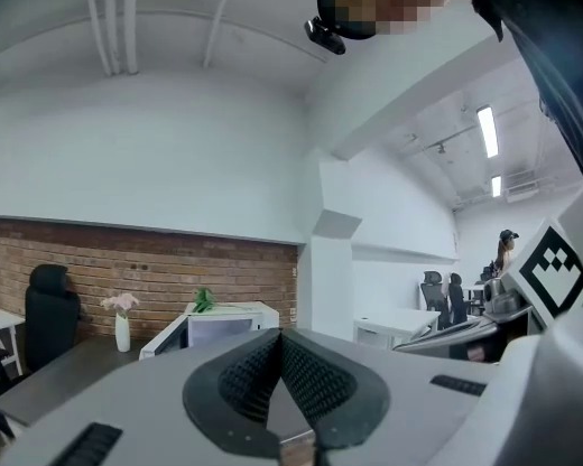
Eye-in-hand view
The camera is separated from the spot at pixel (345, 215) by 47 inches.
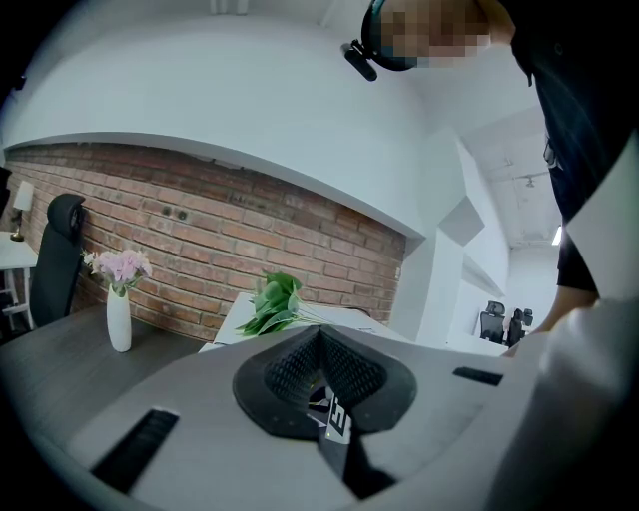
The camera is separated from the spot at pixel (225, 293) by 19 inches.
